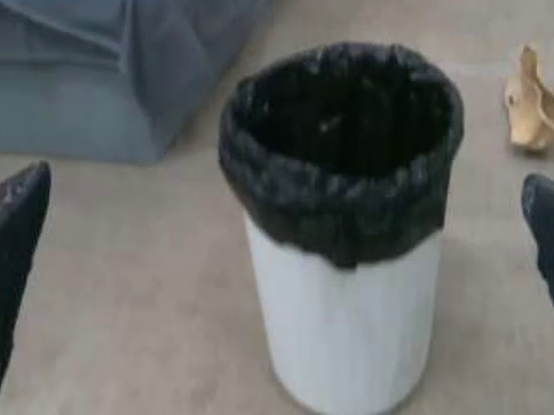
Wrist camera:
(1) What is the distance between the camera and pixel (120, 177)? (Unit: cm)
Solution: 104.8 centimeters
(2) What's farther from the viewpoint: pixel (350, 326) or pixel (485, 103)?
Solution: pixel (485, 103)
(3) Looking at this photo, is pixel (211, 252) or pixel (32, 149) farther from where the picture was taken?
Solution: pixel (32, 149)
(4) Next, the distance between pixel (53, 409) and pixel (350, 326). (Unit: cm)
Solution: 39.3 centimeters
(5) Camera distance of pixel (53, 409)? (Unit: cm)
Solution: 69.6 centimeters
